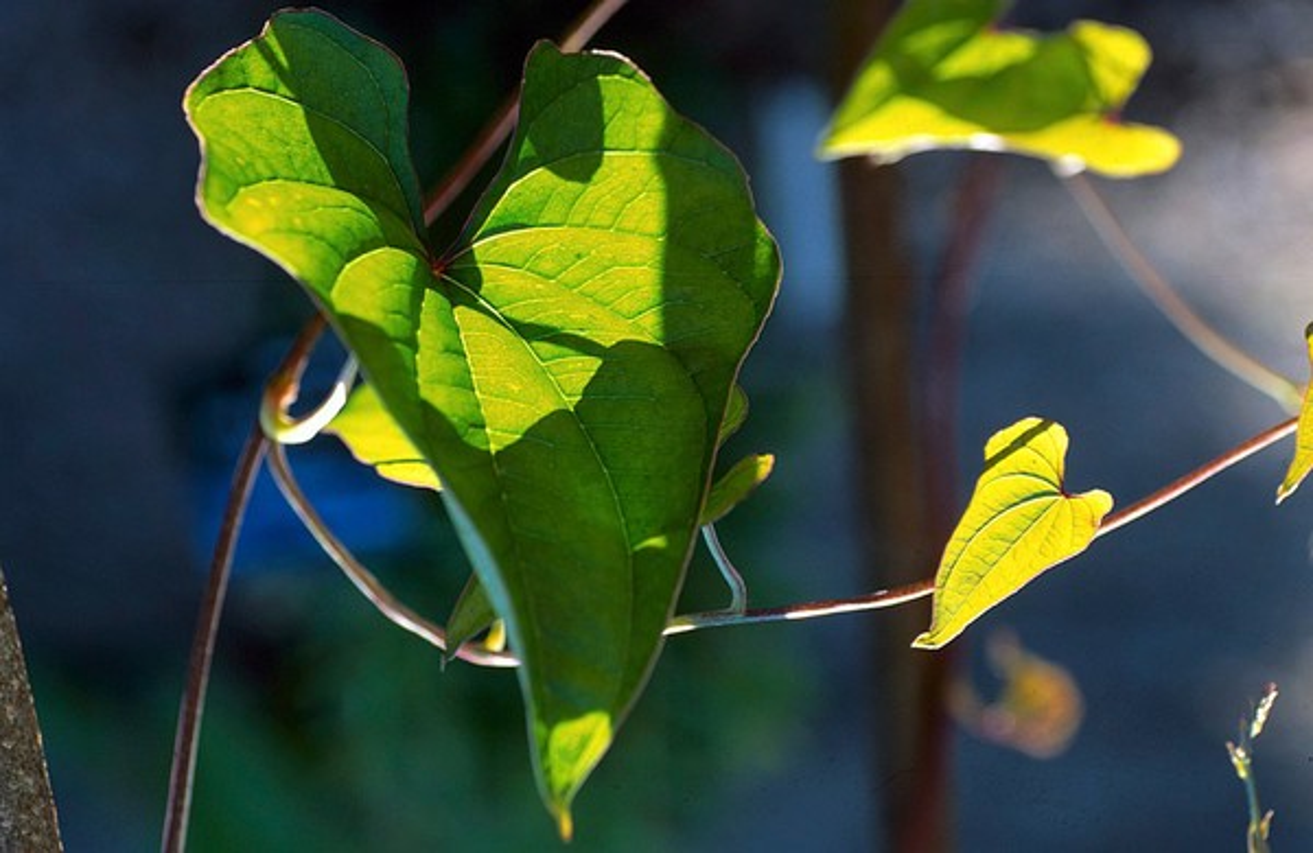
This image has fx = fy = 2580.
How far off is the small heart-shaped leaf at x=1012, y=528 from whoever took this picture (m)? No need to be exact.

0.29 metres.

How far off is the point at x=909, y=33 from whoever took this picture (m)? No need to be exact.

0.28 metres.

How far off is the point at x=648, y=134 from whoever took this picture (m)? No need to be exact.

0.26 metres.

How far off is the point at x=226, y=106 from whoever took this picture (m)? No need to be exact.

0.23 metres.

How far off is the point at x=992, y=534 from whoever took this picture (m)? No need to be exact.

0.29 metres.

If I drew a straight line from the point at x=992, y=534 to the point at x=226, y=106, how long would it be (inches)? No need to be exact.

4 inches.

